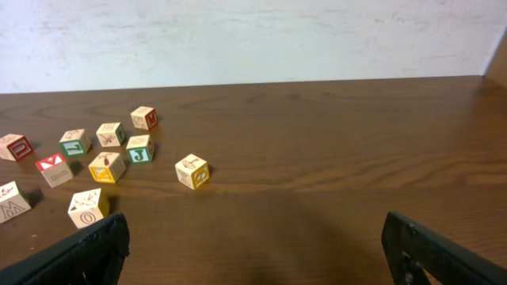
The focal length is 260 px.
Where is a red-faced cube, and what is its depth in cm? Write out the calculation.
Position in the image: (52, 169)
Opposite edges: (47, 157), (62, 183)
Span in the image = sqrt((62 - 47)^2 + (183 - 157)^2) = 30 px
True span: about 4.0 cm
Distance = focal length * true span / span in the image = 260 * 4.0 / 30 = 34.7 cm
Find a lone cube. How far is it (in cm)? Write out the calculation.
Position in the image: (192, 171)
Opposite edges: (180, 181), (205, 160)
Span in the image = sqrt((205 - 180)^2 + (181 - 160)^2) = 33 px
True span: about 4.4 cm
Distance = focal length * true span / span in the image = 260 * 4.4 / 33 = 34.7 cm
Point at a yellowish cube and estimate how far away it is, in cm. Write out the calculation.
Position in the image: (106, 167)
Opposite edges: (107, 152), (107, 183)
Span in the image = 183 - 152 = 31 px
True span: about 4.2 cm
Distance = focal length * true span / span in the image = 260 * 4.2 / 31 = 35.2 cm
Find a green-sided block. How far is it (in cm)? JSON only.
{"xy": [74, 142], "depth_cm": 39.1}
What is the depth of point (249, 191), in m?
0.331
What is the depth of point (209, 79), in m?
0.596
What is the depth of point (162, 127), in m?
0.464
